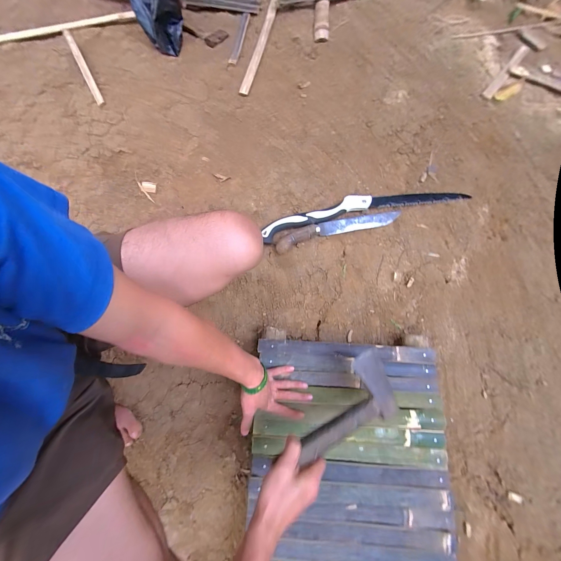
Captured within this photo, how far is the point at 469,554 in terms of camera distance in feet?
1.777

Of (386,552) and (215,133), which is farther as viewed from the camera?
(215,133)

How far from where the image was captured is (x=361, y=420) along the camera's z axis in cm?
43.4

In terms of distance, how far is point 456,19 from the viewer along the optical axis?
0.869m

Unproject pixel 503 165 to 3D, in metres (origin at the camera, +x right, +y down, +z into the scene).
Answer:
(0.639, -0.328, 0.694)

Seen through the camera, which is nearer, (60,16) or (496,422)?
(496,422)

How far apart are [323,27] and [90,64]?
33.72 inches

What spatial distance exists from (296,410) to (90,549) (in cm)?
35.7

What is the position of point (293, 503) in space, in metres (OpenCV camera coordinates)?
(0.018, 0.307, 0.335)

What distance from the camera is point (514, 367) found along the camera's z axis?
0.612 meters

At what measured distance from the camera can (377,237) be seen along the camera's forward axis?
0.682 m

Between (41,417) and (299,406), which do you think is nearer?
(41,417)

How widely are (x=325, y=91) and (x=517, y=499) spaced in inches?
48.06

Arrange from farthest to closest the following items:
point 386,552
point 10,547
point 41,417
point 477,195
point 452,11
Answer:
point 452,11
point 477,195
point 386,552
point 10,547
point 41,417

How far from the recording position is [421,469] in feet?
1.651

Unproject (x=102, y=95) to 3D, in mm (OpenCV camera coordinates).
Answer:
(-603, -628, 822)

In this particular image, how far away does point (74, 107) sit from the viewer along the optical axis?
829 millimetres

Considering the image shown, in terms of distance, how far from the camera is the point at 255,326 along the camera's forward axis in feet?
2.122

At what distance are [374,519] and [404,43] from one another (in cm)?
136.3

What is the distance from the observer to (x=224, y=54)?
855 millimetres

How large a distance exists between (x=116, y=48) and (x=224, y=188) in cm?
72.1

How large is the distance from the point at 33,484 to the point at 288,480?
1.130 feet

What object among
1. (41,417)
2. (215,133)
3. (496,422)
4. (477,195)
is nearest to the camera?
(41,417)
